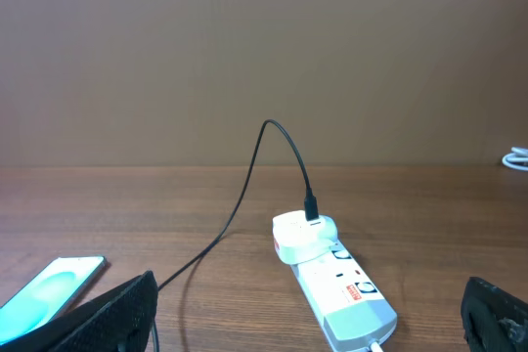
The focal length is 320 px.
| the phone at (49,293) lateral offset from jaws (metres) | 0.283 to the left |
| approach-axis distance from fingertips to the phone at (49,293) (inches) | 7.2 |
